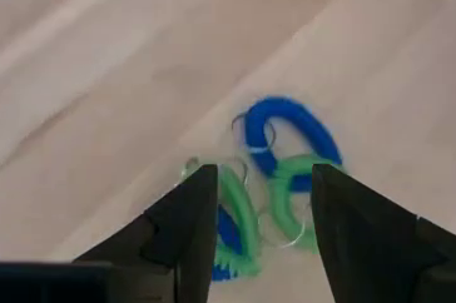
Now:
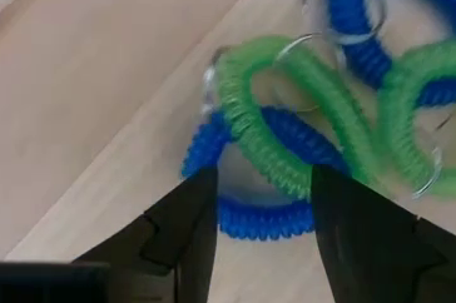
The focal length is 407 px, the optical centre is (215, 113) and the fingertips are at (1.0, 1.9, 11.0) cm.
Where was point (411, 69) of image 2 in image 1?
[287, 168]
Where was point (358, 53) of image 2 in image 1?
[260, 158]
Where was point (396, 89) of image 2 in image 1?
[280, 178]
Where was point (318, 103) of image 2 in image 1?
[232, 202]
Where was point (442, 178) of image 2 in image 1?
[305, 235]
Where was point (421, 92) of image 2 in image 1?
[293, 182]
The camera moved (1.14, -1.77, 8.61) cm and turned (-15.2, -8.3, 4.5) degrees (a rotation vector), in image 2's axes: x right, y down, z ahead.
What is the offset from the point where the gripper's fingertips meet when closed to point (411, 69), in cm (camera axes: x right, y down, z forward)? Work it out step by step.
In image 1: (287, 168)
Lens distortion: small
Corrected for the turn = (287, 168) rotated by (15.2, 8.3, -4.5) degrees = (350, 51)
Shift in x = 350 - 411 = -61 px
Pixels from centre = 350 - 215 = 135 px
Depth = (focal length * move right - pixels from centre * move ahead) / shift = (407 * 1.14 - 135 * 8.61) / (-61) = (463.98 - 1162.35) / (-61) = -698.37 / (-61) = 11.4 cm
Right of the camera = (x - centre x) * depth / focal length = (411 - 215) * 11.4 / 407 = 5.5 cm
Down from the camera = (y - centre y) * depth / focal length = (69 - 113) * 11.4 / 407 = -1.2 cm
Offset = (right, down, depth) - fingertips = (5.5, -1.2, 11.4) - (1.0, 1.9, 11.0) = (4.5, -3.1, 0.4) cm
Would closing now pinch that exact spot? no
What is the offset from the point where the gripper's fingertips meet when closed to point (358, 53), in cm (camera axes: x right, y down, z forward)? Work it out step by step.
In image 1: (260, 158)
Lens distortion: small
Corrected for the turn = (260, 158) rotated by (15.2, 8.3, -4.5) degrees = (321, 43)
Shift in x = 321 - 358 = -37 px
Pixels from centre = 321 - 215 = 106 px
Depth = (focal length * move right - pixels from centre * move ahead) / shift = (407 * 1.14 - 106 * 8.61) / (-37) = (463.98 - 912.66) / (-37) = -448.68 / (-37) = 12.1 cm
Right of the camera = (x - centre x) * depth / focal length = (358 - 215) * 12.1 / 407 = 4.3 cm
Down from the camera = (y - centre y) * depth / focal length = (53 - 113) * 12.1 / 407 = -1.8 cm
Offset = (right, down, depth) - fingertips = (4.3, -1.8, 12.1) - (1.0, 1.9, 11.0) = (3.3, -3.7, 1.1) cm
Would closing now pinch that exact spot? no
